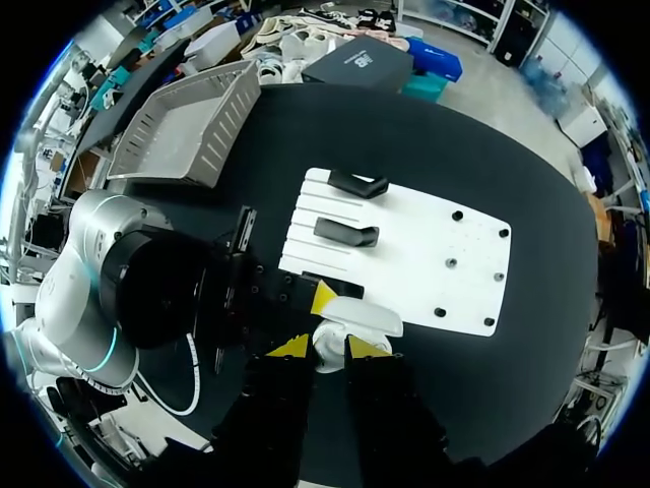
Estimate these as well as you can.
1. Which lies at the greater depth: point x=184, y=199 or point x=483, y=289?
point x=184, y=199
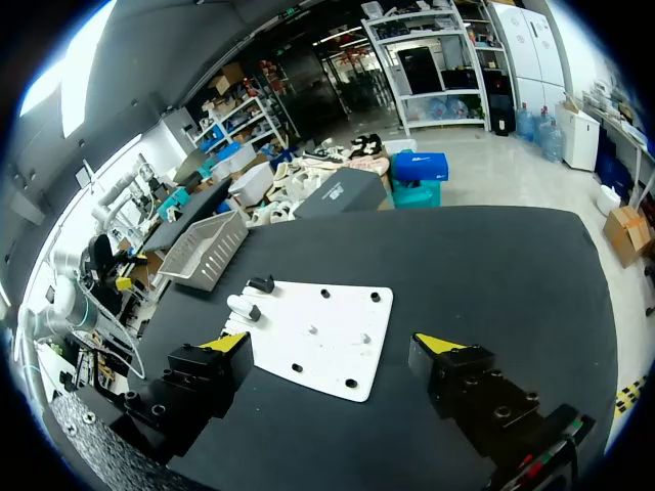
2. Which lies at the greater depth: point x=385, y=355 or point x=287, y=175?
point x=287, y=175
